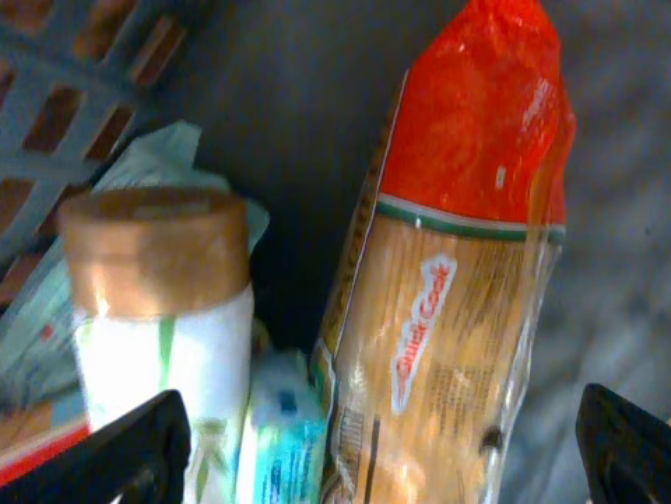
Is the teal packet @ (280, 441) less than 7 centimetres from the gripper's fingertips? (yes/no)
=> yes
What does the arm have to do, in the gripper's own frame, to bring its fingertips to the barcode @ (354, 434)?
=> 0.9 centimetres to the left, 3.8 centimetres down, 2.9 centimetres forward
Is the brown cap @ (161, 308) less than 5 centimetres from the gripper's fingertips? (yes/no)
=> no
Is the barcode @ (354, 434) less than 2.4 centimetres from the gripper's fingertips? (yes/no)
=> no
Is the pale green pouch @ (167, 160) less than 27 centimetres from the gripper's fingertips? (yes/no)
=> yes
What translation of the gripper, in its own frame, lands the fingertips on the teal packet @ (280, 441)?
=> 3.0 centimetres to the left, 3.5 centimetres down, 2.3 centimetres forward
